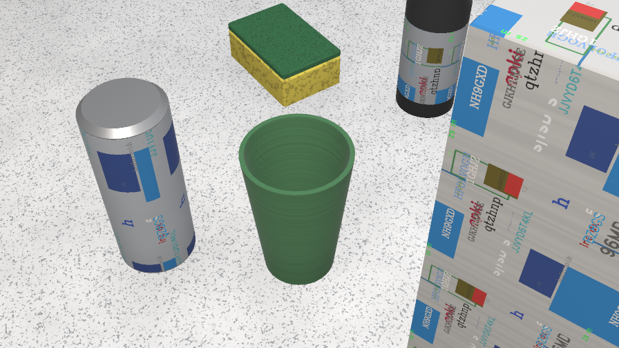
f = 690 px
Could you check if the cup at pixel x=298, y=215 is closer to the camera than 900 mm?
yes
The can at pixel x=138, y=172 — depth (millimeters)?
roughly 399 mm
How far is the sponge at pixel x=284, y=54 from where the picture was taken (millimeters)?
roughly 586 mm
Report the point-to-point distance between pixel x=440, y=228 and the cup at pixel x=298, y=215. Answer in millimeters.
roughly 132 mm
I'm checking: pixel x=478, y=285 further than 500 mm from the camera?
no
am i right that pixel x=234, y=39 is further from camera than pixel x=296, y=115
yes
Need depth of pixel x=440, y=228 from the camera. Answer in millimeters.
roughly 284 mm
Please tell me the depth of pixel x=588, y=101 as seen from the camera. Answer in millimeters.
roughly 206 mm
